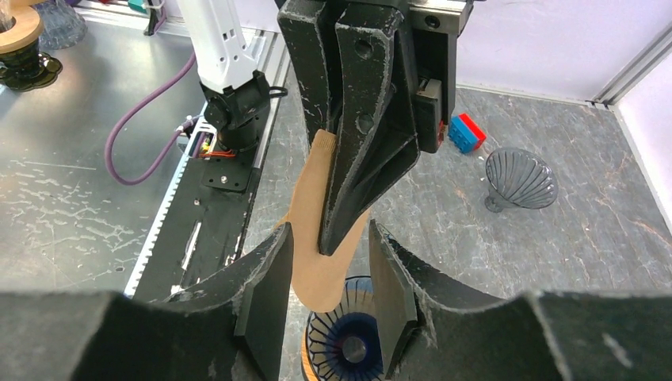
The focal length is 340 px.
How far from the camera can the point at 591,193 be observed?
608 millimetres

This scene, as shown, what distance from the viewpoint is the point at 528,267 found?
520 mm

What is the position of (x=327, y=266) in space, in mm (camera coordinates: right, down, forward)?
(-4, 43, 200)

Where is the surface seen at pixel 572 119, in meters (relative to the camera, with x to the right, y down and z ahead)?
(0.494, -0.149, 0.704)

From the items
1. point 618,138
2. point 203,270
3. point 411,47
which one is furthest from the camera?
point 618,138

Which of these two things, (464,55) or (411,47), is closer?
(411,47)

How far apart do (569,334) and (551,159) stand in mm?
726

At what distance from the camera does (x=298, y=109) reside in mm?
640

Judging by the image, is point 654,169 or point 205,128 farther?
point 654,169

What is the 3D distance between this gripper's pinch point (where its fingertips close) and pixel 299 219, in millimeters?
24

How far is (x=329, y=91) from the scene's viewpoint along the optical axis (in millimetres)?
148

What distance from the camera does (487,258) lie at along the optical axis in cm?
52.0

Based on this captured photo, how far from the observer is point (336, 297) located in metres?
0.22

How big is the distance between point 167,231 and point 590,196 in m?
0.70

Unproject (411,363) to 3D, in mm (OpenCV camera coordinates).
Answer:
(15, 34, 67)

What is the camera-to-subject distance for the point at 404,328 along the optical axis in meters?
0.07

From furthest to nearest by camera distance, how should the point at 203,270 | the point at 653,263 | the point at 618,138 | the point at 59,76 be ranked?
1. the point at 618,138
2. the point at 59,76
3. the point at 653,263
4. the point at 203,270

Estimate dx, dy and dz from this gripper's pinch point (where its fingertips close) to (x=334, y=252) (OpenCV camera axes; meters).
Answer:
(0.002, 0.018, 0.048)

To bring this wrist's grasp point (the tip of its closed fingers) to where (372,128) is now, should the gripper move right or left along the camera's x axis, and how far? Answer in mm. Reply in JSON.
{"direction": "right", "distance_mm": 18}

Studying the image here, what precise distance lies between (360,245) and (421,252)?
0.09 metres

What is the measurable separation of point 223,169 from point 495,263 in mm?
446

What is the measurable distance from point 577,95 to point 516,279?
54.7 centimetres

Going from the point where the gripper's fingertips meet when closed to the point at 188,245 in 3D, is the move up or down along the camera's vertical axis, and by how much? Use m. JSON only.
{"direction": "down", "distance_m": 0.059}

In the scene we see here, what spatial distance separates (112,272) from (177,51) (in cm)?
45.4

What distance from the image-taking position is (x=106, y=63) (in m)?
0.65

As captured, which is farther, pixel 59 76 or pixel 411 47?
pixel 59 76

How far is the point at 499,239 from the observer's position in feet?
1.77
